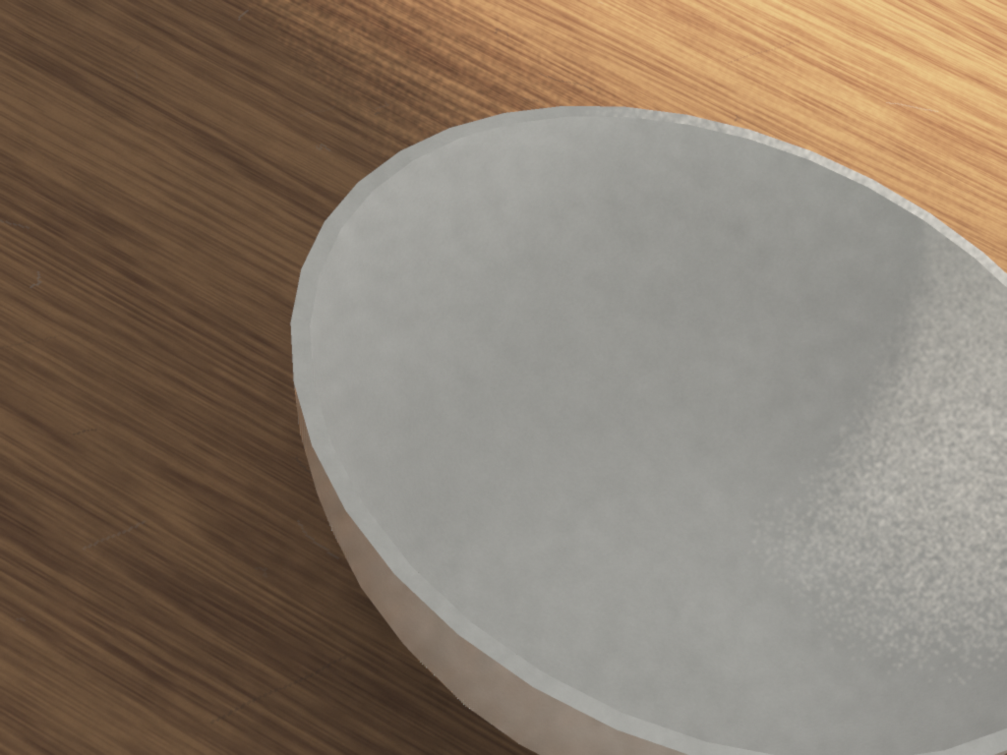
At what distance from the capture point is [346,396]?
31.2 centimetres

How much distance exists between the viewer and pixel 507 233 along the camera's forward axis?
0.345 m

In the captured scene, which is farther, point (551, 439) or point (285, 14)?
point (285, 14)

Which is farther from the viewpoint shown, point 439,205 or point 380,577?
point 439,205

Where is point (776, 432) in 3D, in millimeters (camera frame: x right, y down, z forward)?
(53, 11, 358)

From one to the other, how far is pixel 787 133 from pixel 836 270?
101 mm

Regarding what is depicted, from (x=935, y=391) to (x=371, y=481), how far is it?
110mm

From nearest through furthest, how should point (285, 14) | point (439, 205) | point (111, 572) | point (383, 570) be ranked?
point (383, 570) → point (111, 572) → point (439, 205) → point (285, 14)

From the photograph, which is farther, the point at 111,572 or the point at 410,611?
the point at 111,572

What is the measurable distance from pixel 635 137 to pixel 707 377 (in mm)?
50

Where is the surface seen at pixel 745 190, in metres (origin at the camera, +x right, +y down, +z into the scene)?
(0.046, -0.036, 0.354)

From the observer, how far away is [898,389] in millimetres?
351

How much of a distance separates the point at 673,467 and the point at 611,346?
26mm

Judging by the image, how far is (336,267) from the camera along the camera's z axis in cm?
30.4

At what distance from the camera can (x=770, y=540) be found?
347mm

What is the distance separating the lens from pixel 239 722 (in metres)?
0.297

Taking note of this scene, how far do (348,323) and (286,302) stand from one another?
0.179ft

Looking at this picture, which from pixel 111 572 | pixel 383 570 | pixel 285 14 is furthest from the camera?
pixel 285 14

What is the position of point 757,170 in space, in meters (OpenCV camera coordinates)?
(0.048, -0.039, 0.352)

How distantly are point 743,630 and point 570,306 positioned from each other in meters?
0.071

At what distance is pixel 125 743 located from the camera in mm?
289

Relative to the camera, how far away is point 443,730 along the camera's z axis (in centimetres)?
30.5

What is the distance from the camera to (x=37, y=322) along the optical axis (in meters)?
0.345
